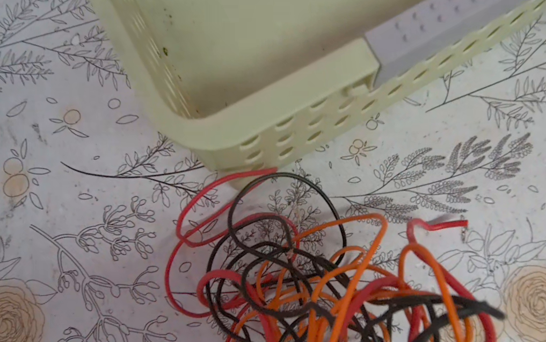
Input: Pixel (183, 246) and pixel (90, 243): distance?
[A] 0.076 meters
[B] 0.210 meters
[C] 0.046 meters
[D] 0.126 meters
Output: C
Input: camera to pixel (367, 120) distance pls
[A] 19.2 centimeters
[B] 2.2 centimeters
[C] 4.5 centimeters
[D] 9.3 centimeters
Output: A
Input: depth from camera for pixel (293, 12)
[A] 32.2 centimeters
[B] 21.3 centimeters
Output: B
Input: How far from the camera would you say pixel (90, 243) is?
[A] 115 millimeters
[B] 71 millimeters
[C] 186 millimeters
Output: C
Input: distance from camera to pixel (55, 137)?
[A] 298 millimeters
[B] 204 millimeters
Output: B
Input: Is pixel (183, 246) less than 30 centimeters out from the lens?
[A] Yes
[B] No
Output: A
